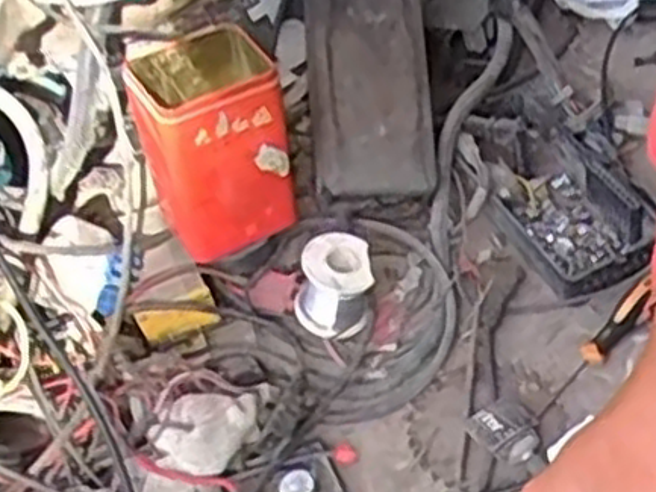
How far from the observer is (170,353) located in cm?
72.1

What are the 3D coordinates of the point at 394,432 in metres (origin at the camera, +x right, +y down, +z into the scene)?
(0.045, 0.127, 0.676)

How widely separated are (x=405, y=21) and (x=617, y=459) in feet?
1.770

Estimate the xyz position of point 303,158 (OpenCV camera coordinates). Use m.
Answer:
(-0.019, -0.074, 0.893)

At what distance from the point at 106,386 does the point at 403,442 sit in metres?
0.207

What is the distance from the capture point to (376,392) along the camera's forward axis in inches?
27.62

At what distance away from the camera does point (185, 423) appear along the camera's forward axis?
66.8 cm

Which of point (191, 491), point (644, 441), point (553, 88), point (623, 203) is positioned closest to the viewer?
point (644, 441)

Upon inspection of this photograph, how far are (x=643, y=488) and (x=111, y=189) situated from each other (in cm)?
64.0

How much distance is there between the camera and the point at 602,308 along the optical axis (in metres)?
0.706

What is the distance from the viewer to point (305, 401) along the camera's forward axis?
0.700 metres

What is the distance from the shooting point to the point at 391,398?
2.280ft

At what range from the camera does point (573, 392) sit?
66.6 cm

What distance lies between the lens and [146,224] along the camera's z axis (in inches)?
32.88

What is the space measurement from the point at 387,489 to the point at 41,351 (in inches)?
10.55

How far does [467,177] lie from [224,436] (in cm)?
28.6

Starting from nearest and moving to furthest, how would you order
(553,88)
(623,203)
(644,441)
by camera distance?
(644,441) → (623,203) → (553,88)

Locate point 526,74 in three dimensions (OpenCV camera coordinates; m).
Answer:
(0.184, -0.158, 0.928)

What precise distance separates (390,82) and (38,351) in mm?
326

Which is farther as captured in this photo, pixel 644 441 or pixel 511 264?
pixel 511 264

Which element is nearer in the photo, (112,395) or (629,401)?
(629,401)

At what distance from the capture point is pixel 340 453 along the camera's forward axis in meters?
0.665
